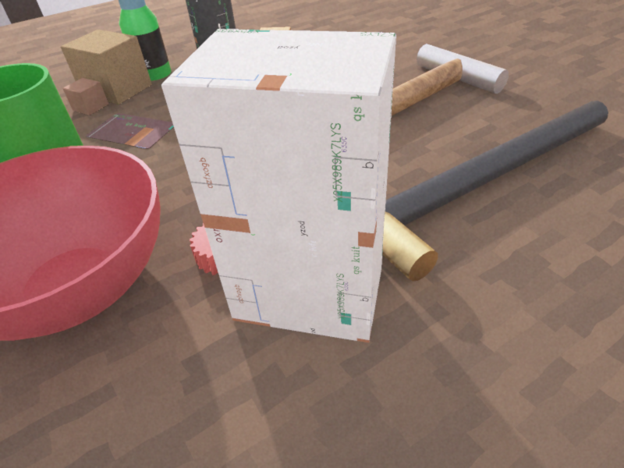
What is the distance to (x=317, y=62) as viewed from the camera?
19.8cm

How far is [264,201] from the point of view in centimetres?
22.5

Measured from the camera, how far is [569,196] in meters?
0.379

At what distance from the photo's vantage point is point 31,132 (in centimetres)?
34.7

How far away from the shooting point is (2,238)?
0.350m

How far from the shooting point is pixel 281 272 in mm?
260

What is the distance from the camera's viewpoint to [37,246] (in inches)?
14.20

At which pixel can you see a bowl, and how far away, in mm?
(71, 235), 370 mm

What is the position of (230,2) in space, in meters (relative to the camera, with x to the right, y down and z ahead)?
(-0.103, -0.292, 0.574)

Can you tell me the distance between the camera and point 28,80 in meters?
0.381

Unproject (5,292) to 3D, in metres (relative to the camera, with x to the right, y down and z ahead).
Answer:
(-0.223, 0.043, 0.330)

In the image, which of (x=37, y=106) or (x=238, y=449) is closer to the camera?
(x=238, y=449)

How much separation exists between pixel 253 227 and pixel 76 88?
1.332ft

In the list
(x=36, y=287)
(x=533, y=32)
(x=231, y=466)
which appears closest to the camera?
(x=231, y=466)

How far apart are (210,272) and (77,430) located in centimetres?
13.0

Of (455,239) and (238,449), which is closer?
(238,449)

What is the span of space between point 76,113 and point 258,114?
1.466 ft

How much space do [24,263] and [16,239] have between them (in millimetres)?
20
